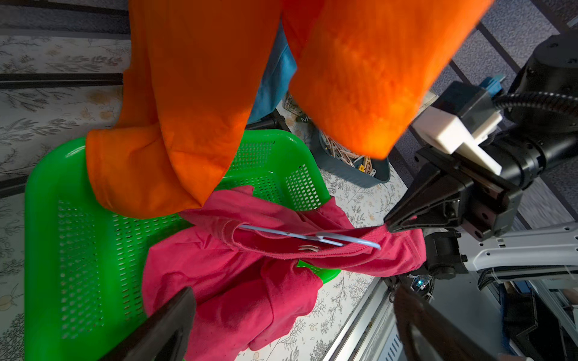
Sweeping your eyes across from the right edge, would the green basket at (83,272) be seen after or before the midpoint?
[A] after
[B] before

[A] after

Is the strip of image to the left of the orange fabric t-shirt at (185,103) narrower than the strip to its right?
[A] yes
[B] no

[A] yes

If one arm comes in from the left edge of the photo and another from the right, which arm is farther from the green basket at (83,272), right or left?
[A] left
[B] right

[B] right

